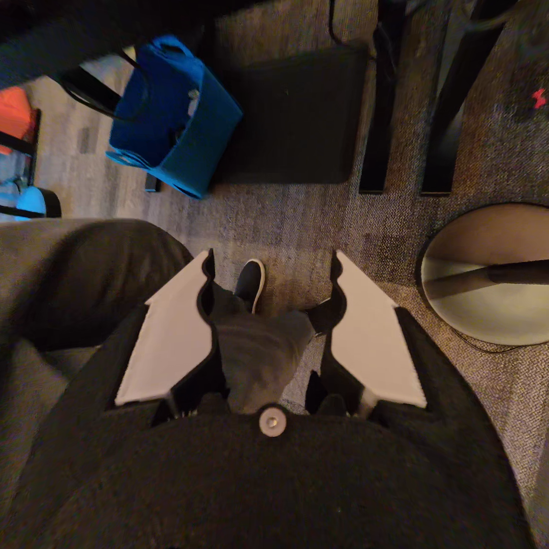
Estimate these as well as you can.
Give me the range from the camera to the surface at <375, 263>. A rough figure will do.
0.78 m.
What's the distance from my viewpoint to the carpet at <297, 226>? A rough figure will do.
0.89 m.
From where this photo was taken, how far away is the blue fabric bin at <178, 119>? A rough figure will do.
1.04 m.
